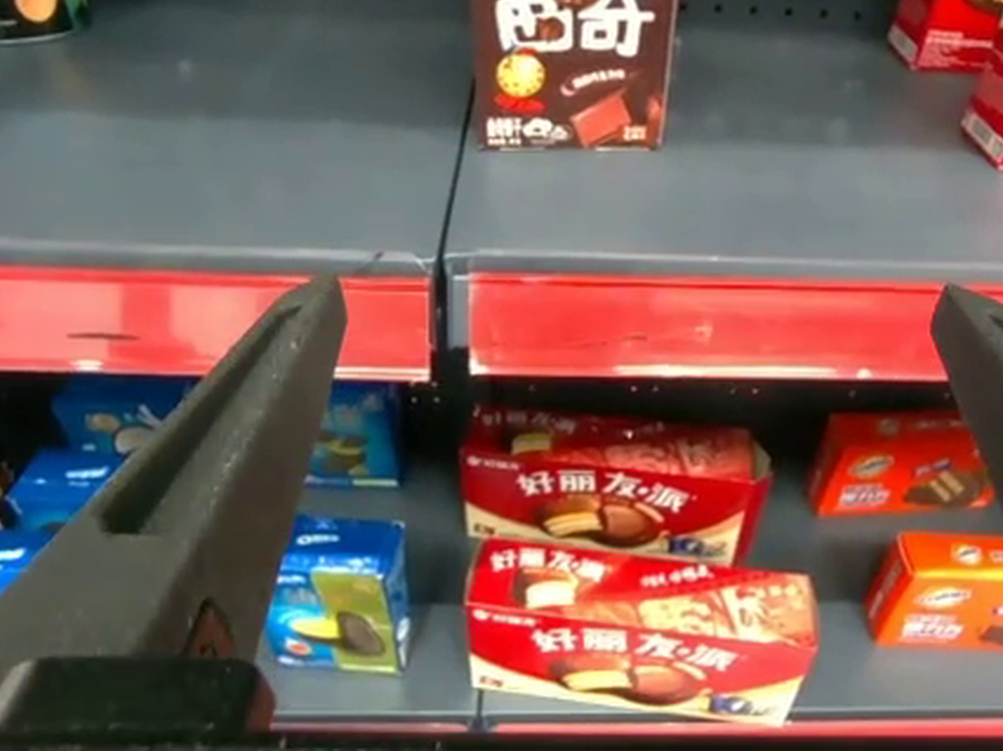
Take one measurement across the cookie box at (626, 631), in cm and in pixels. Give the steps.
Physical size ≈ 22.3 cm
Edges: (469, 613), (813, 654)
Size in the image = sqrt((813 - 469)^2 + (654 - 613)^2) = 346 px
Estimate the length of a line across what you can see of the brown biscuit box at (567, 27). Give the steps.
Physical size ≈ 8.4 cm
Edges: (474, 27), (672, 27)
Size in the image = 672 - 474 = 198 px
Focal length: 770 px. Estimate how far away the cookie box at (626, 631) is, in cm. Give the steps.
Distance = focal length * physical size / size in the image = 770 * 22.3 / 346 = 49.6 cm
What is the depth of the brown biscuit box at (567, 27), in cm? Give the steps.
Distance = focal length * physical size / size in the image = 770 * 8.4 / 198 = 32.7 cm
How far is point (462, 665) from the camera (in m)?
0.573
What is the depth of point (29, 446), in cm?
64.5
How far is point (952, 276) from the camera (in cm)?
30.4
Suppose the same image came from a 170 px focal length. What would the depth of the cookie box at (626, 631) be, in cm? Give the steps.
Distance = focal length * physical size / size in the image = 170 * 22.3 / 346 = 11.0 cm
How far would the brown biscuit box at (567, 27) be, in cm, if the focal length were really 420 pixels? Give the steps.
Distance = focal length * physical size / size in the image = 420 * 8.4 / 198 = 17.8 cm
